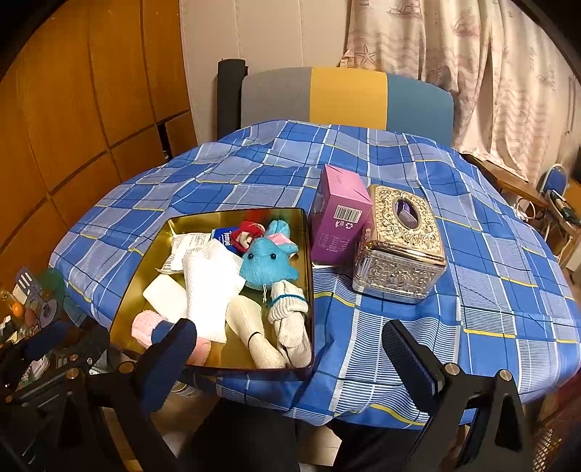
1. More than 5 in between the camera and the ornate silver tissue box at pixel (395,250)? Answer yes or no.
Yes
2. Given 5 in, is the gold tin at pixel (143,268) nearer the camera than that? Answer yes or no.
No
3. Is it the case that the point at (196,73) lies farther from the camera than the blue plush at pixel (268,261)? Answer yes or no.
Yes
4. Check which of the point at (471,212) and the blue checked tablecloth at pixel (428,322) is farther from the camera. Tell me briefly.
The point at (471,212) is the more distant one.
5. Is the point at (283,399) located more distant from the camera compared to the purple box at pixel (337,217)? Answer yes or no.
No
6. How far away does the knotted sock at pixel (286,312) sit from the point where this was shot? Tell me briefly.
It's about 9.9 in away.
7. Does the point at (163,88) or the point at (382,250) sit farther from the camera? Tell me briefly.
Probably the point at (163,88).
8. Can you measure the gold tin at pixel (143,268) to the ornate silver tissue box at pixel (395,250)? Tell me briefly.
Looks like 15.2 in.
